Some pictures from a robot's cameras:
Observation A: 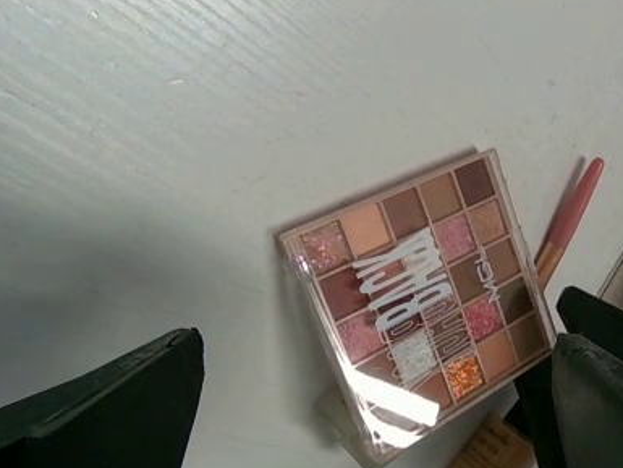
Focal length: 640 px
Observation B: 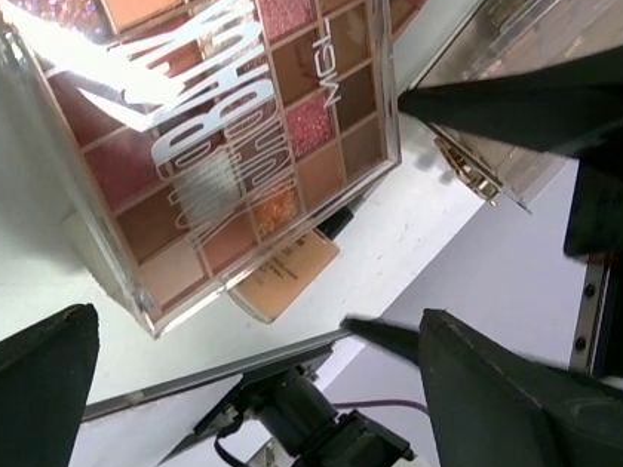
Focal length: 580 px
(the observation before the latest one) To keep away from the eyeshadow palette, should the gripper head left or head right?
left
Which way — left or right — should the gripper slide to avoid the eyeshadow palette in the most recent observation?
right
